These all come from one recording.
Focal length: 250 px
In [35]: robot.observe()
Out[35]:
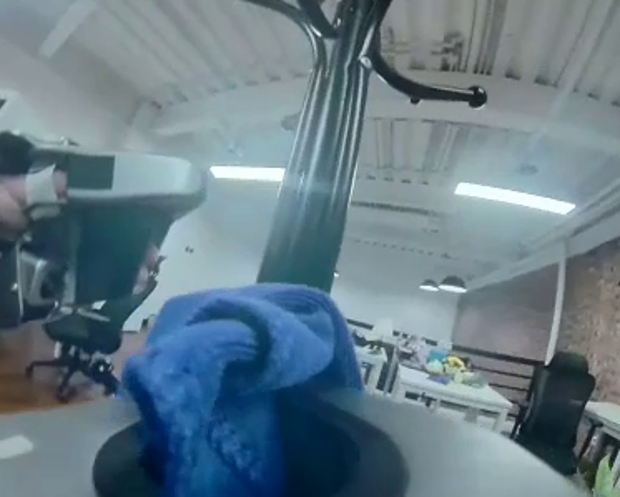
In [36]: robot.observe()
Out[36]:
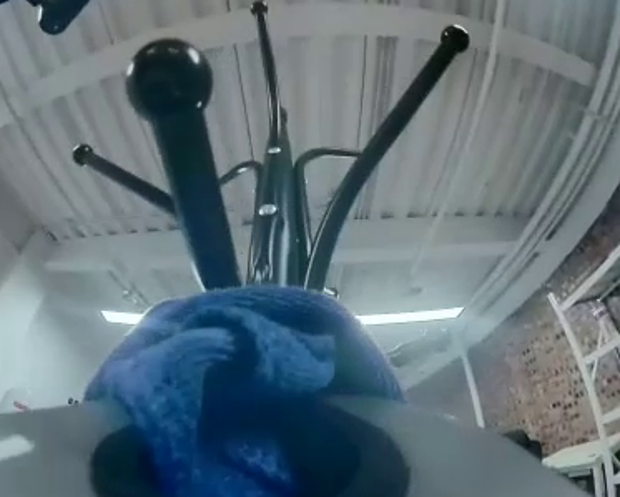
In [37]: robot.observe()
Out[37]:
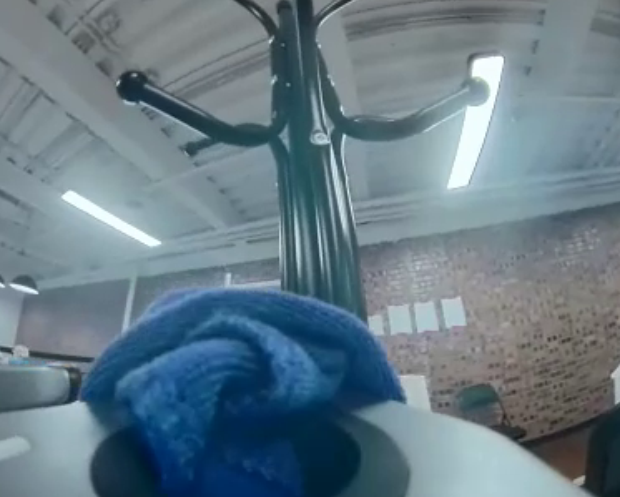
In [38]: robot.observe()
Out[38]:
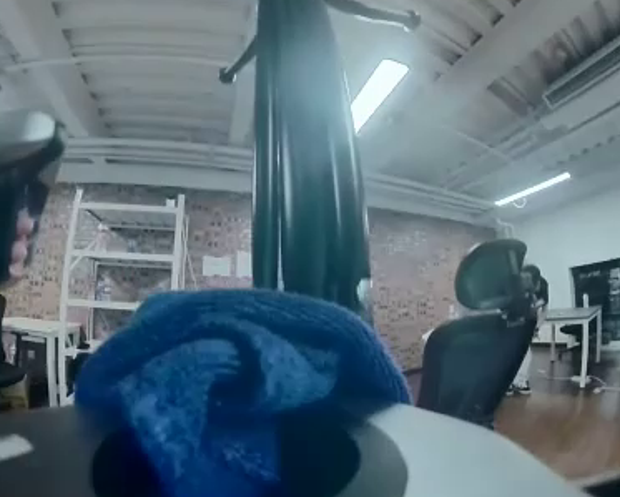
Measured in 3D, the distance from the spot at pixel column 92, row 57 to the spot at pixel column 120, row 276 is 2.07 metres.
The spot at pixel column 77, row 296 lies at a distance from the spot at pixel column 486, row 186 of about 6.00 metres.
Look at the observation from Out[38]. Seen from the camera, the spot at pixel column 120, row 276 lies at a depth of 2.17 metres.
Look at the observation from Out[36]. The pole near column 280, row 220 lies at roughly 0.15 metres from the camera.
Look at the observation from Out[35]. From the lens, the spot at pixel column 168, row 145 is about 3.11 metres away.
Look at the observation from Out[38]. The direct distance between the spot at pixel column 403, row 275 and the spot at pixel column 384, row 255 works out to 0.43 metres.
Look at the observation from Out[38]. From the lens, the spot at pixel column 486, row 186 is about 3.97 metres away.
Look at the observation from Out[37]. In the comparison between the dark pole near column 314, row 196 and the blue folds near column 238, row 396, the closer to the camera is the blue folds.
